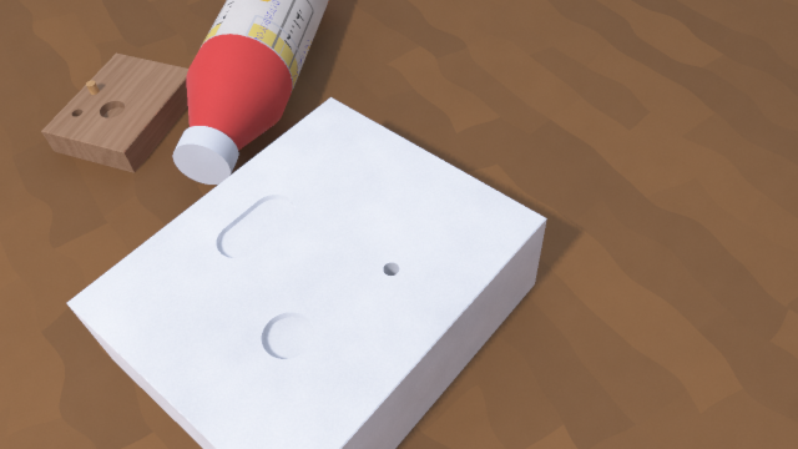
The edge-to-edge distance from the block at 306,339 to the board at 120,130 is 9 cm.
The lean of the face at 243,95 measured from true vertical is 43 degrees.
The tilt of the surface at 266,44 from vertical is 52 degrees.
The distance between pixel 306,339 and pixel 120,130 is 20 cm.
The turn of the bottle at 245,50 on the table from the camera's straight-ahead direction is 14 degrees.
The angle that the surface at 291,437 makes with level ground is 0 degrees.
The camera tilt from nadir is 38 degrees.
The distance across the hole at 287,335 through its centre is 2 cm.
